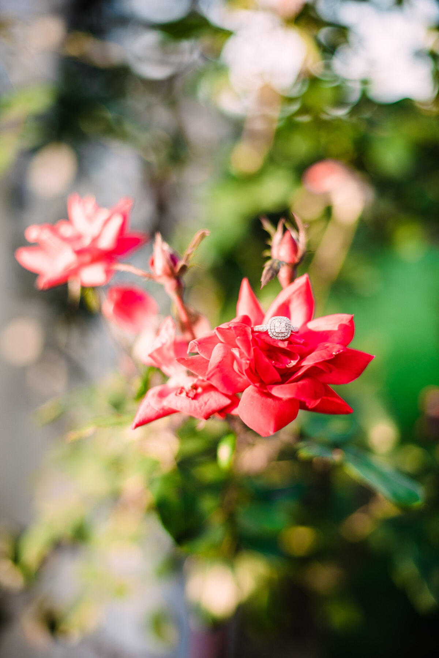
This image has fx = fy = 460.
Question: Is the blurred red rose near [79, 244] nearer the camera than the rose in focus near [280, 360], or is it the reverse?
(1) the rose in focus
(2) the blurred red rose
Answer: (1) the rose in focus

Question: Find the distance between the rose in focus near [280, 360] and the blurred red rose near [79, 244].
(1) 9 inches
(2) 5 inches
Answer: (2) 5 inches

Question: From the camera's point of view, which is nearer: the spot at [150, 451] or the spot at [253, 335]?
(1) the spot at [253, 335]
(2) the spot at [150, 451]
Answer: (1) the spot at [253, 335]

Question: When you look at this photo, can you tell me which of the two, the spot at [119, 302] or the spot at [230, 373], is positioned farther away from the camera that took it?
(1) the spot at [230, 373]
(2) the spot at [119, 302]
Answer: (2) the spot at [119, 302]

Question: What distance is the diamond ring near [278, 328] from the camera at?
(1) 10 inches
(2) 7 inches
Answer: (2) 7 inches

